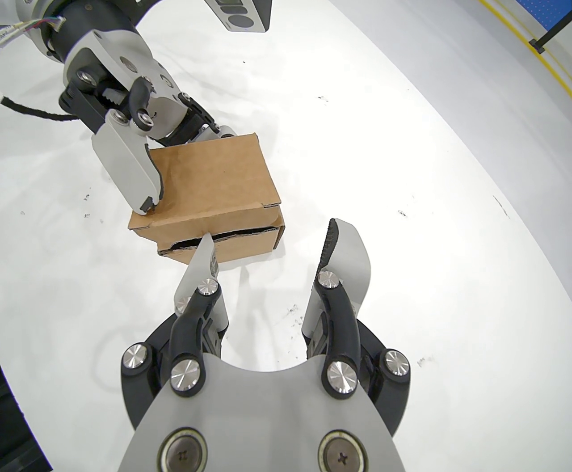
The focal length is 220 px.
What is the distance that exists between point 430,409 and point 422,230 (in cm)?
18.9

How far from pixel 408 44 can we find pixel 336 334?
187.1cm

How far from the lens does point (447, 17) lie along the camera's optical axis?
134.0 cm

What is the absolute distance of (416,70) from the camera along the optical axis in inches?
46.93

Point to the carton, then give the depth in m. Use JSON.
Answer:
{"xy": [214, 196], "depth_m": 0.122}

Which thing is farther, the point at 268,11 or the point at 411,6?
the point at 411,6

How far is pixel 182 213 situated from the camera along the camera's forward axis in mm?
118

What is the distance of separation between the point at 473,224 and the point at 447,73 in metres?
1.591

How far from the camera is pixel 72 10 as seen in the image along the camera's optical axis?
0.114m

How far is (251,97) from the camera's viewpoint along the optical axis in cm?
26.5

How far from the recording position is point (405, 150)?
26.5cm

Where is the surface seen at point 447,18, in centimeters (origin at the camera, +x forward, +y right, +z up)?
(133.6, 124.7, 152.0)

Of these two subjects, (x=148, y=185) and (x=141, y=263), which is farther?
(x=141, y=263)

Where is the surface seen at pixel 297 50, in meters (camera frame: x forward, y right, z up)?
(0.287, 0.032, 0.249)

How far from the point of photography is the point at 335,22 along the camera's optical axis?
0.305m

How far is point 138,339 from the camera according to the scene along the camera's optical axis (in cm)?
20.0

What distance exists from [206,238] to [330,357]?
9.3cm

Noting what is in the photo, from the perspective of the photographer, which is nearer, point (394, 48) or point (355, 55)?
point (355, 55)
